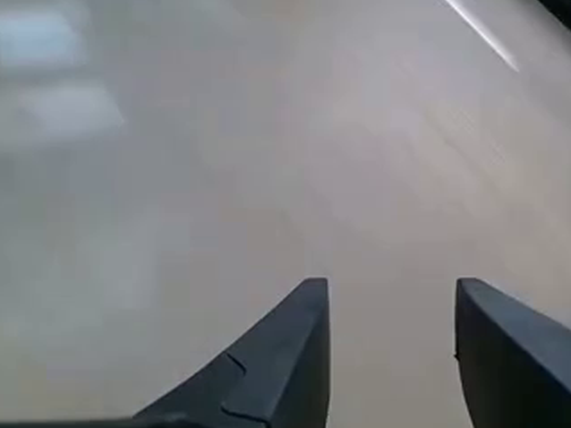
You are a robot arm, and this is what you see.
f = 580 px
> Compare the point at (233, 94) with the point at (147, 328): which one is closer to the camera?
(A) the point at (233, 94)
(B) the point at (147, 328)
B
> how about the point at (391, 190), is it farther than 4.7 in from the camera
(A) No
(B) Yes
B
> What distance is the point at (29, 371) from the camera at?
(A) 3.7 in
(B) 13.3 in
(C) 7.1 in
C
